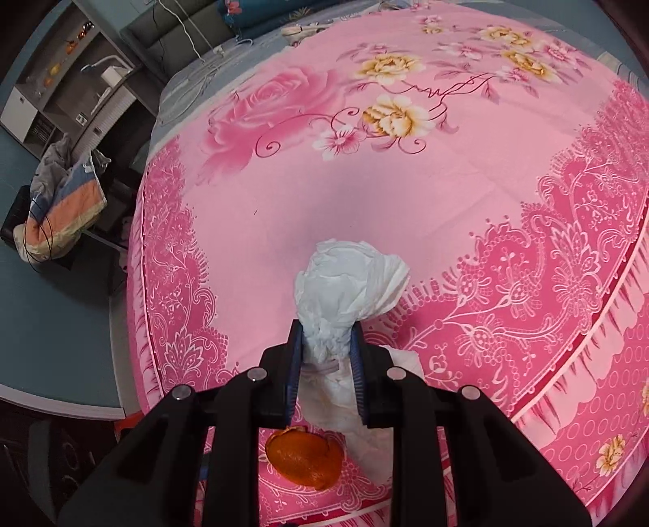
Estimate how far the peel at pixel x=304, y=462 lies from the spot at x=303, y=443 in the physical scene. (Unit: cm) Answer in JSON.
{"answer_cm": 1.5}
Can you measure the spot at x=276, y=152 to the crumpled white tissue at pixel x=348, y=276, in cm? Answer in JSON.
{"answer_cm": 25.7}
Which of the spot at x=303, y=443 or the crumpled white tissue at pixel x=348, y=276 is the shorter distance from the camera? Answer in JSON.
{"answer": "crumpled white tissue at pixel x=348, y=276"}
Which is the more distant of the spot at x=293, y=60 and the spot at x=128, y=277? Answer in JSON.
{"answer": "spot at x=293, y=60"}
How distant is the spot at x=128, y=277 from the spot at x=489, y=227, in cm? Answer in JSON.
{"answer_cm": 53.2}
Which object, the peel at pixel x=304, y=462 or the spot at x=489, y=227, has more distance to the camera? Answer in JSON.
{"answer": "spot at x=489, y=227"}
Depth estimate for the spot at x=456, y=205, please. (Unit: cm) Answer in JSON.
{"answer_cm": 19.5}
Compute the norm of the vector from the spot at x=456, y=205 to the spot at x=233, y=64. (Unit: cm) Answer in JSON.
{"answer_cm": 95.2}
